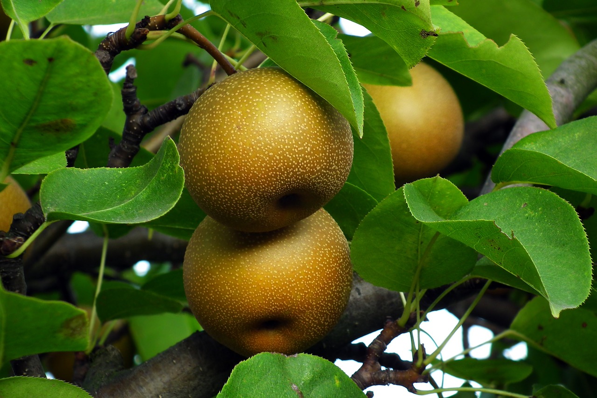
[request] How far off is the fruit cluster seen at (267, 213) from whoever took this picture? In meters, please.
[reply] 0.417 meters
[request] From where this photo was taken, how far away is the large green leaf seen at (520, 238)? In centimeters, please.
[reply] 39.9 centimeters
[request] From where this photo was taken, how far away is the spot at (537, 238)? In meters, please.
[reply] 0.399 meters
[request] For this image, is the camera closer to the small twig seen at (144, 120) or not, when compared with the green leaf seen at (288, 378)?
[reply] no
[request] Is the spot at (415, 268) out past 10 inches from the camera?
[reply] yes
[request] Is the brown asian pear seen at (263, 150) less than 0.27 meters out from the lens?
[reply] no
